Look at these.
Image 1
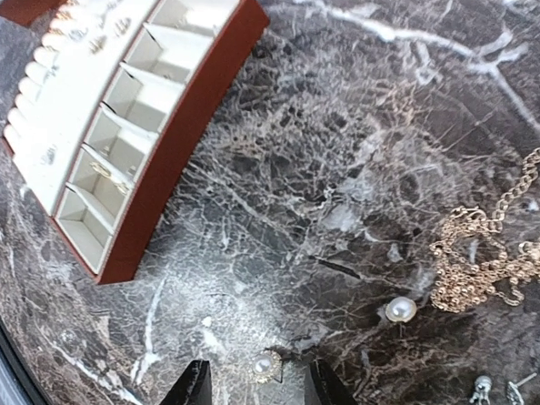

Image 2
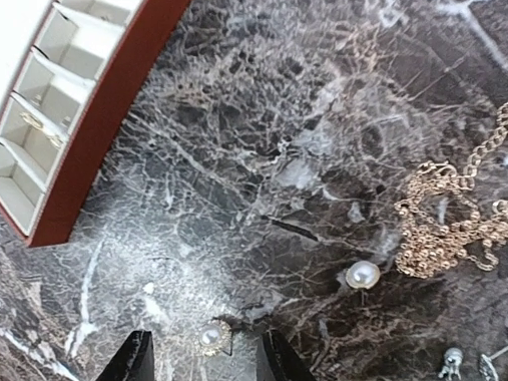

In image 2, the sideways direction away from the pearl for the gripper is left.
